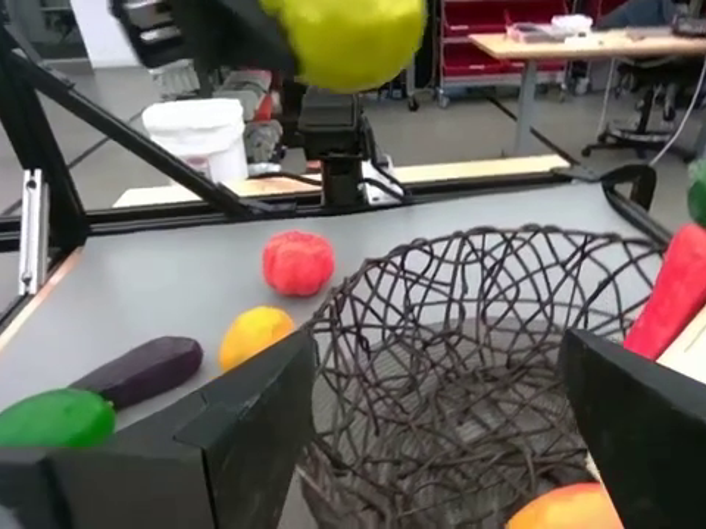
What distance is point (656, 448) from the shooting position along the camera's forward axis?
7.0 centimetres

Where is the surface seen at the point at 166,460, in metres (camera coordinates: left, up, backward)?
(0.020, -0.021, -0.052)

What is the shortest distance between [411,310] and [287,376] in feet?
0.952

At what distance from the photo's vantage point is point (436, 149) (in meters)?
3.107

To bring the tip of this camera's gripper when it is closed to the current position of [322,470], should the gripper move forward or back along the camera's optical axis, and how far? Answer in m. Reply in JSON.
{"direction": "forward", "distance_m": 0.114}

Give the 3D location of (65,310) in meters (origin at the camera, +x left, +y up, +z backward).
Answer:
(0.296, -0.048, -0.513)

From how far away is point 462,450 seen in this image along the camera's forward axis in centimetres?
31.7

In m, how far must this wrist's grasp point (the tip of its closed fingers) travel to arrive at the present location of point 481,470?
0.232

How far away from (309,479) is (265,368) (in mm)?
136

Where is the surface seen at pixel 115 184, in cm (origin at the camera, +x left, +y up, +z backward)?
(135.4, 46.0, -282.9)

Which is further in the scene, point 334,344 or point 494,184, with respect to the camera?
point 494,184

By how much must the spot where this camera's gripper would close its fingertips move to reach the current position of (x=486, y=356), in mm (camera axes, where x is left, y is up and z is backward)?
(-93, -58, -283)

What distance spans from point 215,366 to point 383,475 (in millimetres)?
186

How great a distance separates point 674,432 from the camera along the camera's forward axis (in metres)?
0.066

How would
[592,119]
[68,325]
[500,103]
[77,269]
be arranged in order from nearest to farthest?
[68,325] → [77,269] → [592,119] → [500,103]

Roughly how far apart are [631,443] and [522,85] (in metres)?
2.815

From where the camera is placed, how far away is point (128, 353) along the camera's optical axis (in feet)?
1.307

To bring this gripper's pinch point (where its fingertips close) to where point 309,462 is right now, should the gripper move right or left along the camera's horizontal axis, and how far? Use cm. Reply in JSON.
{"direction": "left", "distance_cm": 3.8}

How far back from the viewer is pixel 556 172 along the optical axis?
0.678 meters

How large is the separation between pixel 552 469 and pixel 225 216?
0.499m

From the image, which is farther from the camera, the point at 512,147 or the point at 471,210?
the point at 512,147

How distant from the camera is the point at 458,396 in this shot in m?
0.362

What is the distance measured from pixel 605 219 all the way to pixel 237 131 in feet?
6.362

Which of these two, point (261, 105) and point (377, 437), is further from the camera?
point (261, 105)

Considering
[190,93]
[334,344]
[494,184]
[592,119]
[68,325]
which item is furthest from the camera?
[592,119]

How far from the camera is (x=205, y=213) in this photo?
65.4 centimetres

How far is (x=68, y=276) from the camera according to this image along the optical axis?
56.7 centimetres
